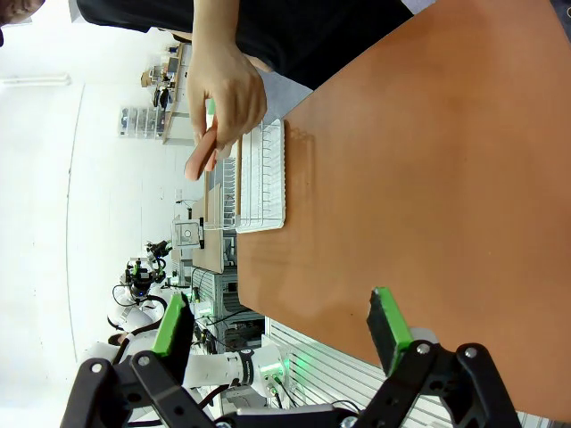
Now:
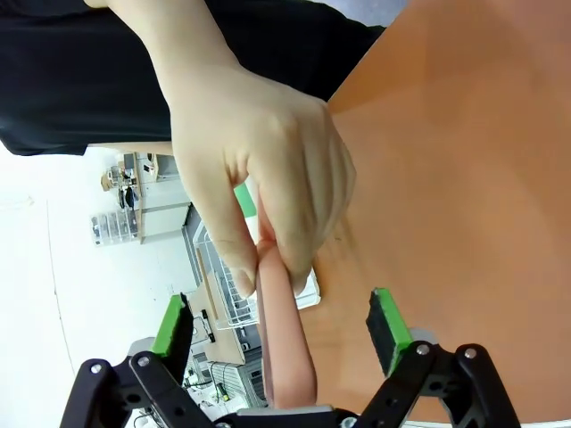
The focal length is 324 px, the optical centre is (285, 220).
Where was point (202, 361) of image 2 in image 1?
[187, 266]
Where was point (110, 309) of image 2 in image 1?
[117, 198]
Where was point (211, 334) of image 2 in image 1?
[201, 241]
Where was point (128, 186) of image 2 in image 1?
[166, 88]
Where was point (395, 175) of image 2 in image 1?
[352, 147]
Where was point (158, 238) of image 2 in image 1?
[180, 142]
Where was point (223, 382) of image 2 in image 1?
[199, 286]
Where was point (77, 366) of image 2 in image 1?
[71, 243]
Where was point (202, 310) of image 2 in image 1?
[200, 218]
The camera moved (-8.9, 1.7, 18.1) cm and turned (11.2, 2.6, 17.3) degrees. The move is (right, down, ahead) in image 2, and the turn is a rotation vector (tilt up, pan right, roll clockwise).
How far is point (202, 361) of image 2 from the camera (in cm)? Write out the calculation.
Same point in image 1: (187, 266)
Lens distortion: too large to triangulate
Estimated depth ≈ 350.1 cm
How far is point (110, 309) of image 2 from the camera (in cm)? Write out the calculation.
Same point in image 1: (117, 198)
Lens distortion: too large to triangulate
Estimated depth ≈ 457.2 cm
